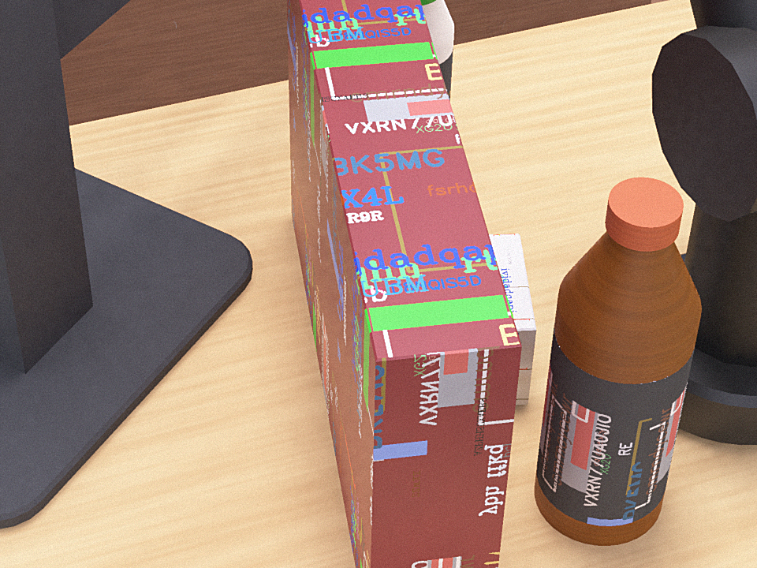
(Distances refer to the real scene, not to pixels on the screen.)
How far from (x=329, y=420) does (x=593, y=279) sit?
19.1 centimetres

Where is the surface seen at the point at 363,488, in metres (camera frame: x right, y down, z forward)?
(-0.006, 0.085, 0.746)

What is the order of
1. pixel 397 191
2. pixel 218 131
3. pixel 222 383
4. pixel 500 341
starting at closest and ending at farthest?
pixel 500 341, pixel 397 191, pixel 222 383, pixel 218 131

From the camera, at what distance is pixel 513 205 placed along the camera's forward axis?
39.07 inches

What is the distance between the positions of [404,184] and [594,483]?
169 millimetres

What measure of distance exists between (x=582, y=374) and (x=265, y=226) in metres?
0.274

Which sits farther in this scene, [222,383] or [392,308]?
[222,383]

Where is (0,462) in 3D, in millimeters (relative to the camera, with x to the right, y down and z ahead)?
(-177, 84, 843)

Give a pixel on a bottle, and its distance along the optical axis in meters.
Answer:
(618, 371), 0.745 meters

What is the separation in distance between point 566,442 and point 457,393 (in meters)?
0.125

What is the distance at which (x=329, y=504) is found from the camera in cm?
84.2

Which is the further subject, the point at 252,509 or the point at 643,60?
the point at 643,60

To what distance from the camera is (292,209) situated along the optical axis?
0.975 metres

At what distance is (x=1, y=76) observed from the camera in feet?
2.533

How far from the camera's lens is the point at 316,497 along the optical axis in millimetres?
845

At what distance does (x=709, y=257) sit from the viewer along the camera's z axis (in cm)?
83.1

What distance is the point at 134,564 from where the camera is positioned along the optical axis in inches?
32.11

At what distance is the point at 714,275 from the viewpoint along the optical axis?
0.833 meters
